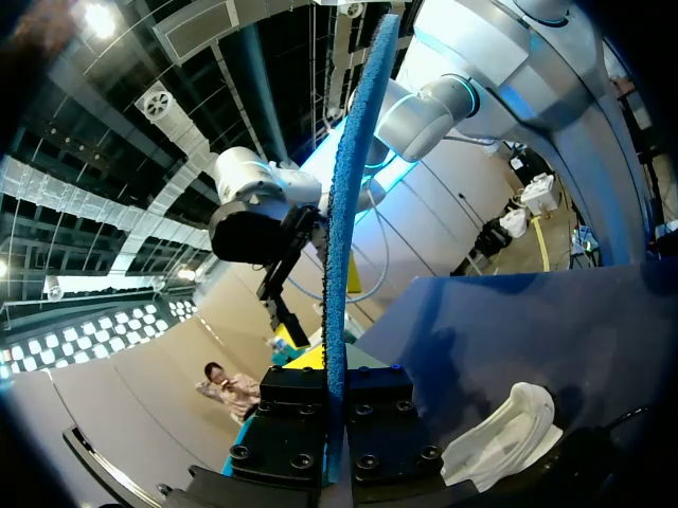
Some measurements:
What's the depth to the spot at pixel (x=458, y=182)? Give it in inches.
85.5 inches

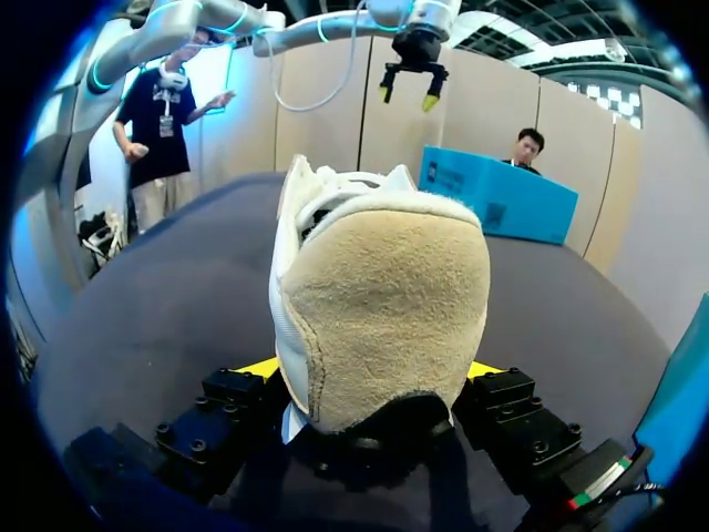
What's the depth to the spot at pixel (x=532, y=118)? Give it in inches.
49.7 inches

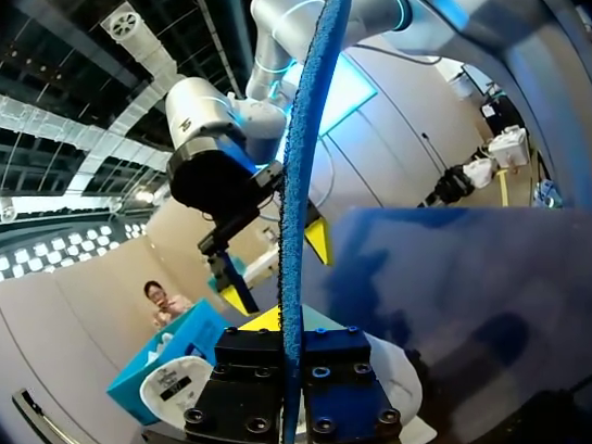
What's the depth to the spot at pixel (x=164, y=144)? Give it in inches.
208.4 inches

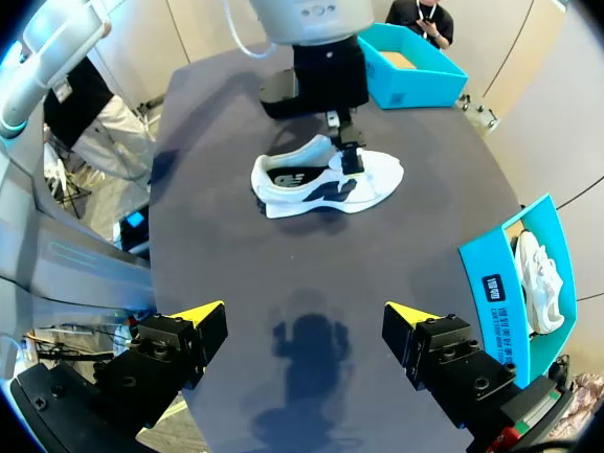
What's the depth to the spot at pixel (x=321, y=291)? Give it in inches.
14.8 inches

